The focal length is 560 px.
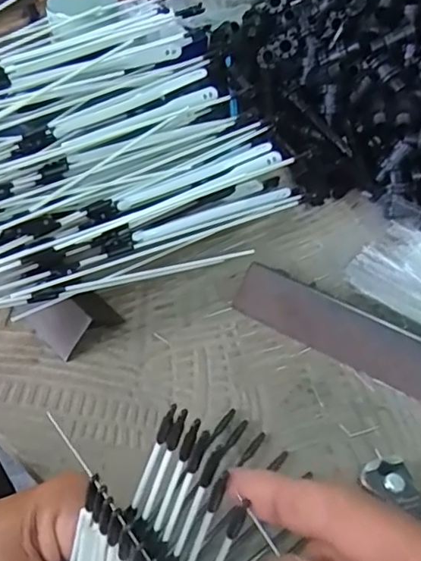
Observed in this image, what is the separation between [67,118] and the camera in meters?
0.376

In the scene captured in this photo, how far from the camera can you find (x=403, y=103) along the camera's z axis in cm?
48.2

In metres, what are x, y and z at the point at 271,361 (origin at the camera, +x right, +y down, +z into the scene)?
(0.040, 0.053, 0.379)

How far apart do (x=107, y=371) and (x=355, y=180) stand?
0.276 m

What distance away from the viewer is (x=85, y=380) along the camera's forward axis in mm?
361

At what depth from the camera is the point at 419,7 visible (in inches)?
20.51

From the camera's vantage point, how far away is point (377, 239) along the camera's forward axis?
458mm

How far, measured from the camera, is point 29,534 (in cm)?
22.6

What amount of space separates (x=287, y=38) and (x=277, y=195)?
20.4 cm

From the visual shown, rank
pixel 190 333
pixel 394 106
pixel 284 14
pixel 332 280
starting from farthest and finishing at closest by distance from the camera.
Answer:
pixel 284 14, pixel 394 106, pixel 332 280, pixel 190 333

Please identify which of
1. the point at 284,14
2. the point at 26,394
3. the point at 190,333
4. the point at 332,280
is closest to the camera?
the point at 26,394

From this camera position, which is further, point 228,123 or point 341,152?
point 341,152

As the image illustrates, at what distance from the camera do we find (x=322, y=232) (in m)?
0.467

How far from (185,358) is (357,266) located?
0.505ft

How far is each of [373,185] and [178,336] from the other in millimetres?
215

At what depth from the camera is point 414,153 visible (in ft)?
1.546

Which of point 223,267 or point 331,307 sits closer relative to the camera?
point 331,307

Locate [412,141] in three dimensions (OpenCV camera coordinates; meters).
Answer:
(0.167, -0.116, 0.471)

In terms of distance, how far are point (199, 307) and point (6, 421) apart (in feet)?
0.487

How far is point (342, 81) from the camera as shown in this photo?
52.1 cm

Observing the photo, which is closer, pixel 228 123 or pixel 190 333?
pixel 190 333

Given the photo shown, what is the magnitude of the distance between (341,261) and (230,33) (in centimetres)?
29.6

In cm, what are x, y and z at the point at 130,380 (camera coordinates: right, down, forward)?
(-5.2, 6.4, 36.1)
